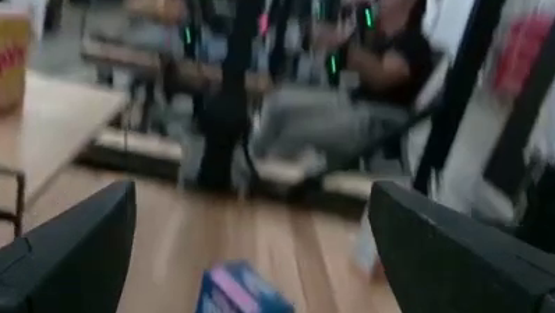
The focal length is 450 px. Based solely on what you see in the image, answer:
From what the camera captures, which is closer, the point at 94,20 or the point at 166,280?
the point at 166,280

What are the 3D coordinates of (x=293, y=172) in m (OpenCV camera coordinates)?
(0.030, 0.032, 0.952)

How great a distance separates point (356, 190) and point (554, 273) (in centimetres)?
83.6

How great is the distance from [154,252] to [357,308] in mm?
270

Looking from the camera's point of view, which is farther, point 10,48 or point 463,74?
point 463,74

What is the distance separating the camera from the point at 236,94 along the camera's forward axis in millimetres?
742

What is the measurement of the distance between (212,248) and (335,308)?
0.18 metres

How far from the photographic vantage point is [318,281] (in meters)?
0.63

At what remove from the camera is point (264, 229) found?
2.352 ft

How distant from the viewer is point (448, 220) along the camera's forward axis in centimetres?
8.8

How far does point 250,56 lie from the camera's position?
28.70 inches

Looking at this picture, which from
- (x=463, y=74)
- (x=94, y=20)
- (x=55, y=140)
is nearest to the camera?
(x=55, y=140)

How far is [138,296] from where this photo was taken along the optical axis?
0.51 m

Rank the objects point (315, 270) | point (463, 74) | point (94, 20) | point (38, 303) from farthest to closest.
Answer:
point (94, 20) > point (463, 74) > point (315, 270) > point (38, 303)

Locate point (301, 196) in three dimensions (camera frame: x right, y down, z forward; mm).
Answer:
(40, 70, 830)

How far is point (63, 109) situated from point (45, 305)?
1.893 feet

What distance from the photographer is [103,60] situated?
5.814ft

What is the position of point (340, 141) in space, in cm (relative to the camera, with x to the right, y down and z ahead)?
(31.3, -7.8, 236.1)

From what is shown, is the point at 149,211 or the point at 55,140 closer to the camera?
the point at 55,140

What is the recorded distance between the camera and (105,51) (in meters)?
1.84

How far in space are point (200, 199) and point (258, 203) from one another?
10.6cm

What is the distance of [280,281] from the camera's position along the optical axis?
606 mm

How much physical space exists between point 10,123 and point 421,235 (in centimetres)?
53.0
